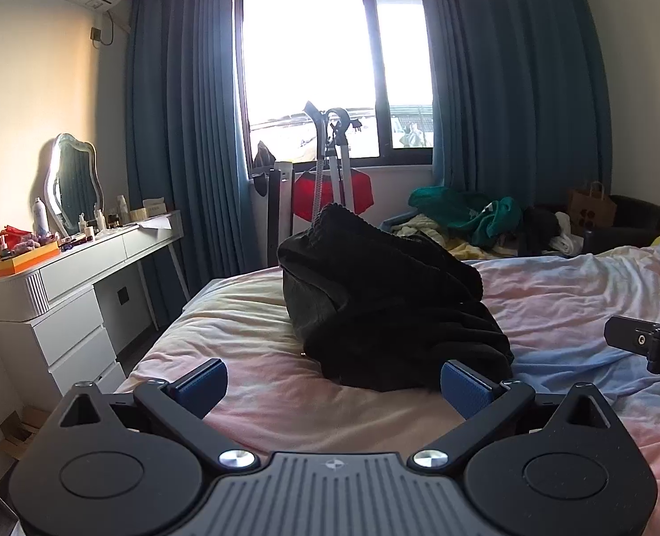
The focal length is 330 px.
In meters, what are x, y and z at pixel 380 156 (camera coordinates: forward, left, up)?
(1.849, -0.293, 0.653)

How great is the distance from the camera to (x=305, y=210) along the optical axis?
1445 mm

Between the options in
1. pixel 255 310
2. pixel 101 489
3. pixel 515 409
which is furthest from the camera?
pixel 255 310

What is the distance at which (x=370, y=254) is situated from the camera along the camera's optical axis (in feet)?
1.321

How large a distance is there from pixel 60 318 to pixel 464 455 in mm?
1236

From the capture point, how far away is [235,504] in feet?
0.148

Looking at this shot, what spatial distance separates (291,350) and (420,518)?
0.440m

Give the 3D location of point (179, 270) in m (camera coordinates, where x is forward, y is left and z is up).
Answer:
(1.776, 0.862, -0.004)

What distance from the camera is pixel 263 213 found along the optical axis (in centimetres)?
186.2

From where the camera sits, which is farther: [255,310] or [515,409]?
[255,310]

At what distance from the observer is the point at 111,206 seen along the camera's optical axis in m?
1.598

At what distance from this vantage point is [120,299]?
166.3 centimetres

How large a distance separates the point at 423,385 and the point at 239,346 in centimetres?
27.9

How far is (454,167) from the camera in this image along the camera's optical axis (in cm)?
163.2

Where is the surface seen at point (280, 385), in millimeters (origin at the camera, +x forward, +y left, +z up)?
(394, 62, -146)

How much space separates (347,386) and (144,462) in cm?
35.8

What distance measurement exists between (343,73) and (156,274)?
1683 millimetres

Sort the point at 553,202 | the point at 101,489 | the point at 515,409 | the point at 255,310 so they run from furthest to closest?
the point at 553,202
the point at 255,310
the point at 515,409
the point at 101,489

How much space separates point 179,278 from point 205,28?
1.529 m

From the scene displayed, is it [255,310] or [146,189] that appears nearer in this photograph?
[255,310]

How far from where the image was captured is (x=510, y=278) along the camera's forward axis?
65.0 centimetres

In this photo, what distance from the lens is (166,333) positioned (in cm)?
56.7
